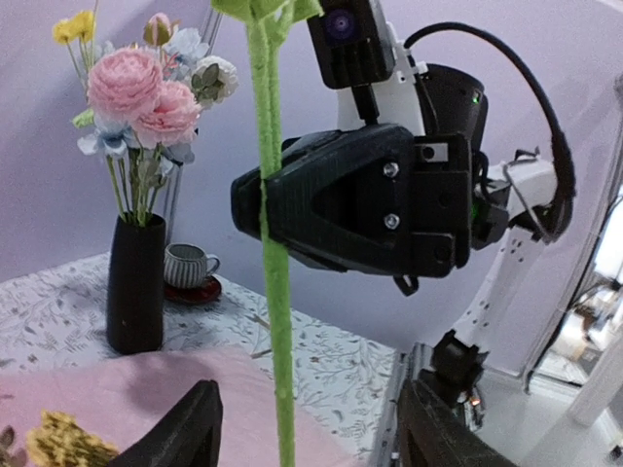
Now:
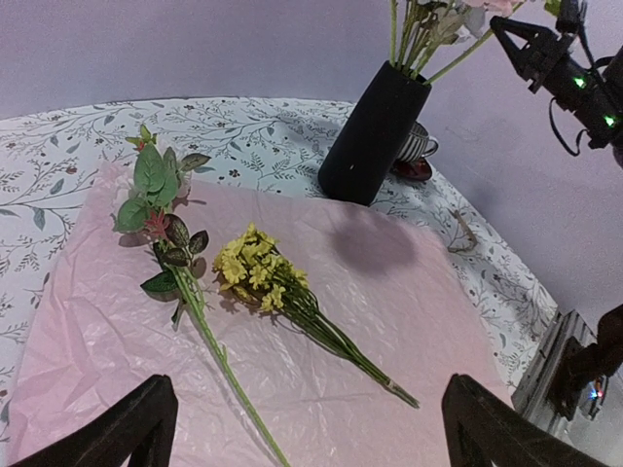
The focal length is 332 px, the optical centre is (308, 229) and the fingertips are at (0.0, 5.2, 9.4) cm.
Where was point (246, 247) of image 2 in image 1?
[44, 432]
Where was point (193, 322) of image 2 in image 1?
out of view
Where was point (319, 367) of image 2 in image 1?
out of view
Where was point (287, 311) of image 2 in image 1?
out of view
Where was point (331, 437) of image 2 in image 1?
out of view
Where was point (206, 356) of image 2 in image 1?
out of view
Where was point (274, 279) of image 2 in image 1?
[78, 453]
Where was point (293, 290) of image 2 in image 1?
[97, 457]
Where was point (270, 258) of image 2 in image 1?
[66, 436]
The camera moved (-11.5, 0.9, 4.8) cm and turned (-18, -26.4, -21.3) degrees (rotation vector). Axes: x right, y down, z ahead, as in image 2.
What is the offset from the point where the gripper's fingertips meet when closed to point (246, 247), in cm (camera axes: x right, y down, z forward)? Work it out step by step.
In image 1: (44, 432)
Lens distortion: too large to triangulate
Estimated depth ≈ 29.2 cm
Right of the camera = (x - centre x) * depth / focal length = (246 - 308) * 29.2 / 332 = -5.5 cm
Down from the camera = (y - centre y) * depth / focal length = (247 - 229) * 29.2 / 332 = 1.6 cm
Offset = (right, down, depth) - fingertips = (-5.5, 1.6, 29.2) - (0.0, 5.2, 9.4) = (-5.5, -3.6, 19.8) cm
Would closing now pinch that exact spot? no
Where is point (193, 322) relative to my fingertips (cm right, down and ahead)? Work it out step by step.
In image 1: out of view, so can't triangulate
Estimated depth ≈ 28.7 cm
Right of the camera ≈ -10.7 cm
Down from the camera ≈ 8.7 cm
Offset = (right, down, depth) - fingertips = (-10.7, 8.7, 28.7) - (0.0, 5.2, 9.4) = (-10.7, 3.5, 19.3) cm
Would closing now pinch that exact spot? no
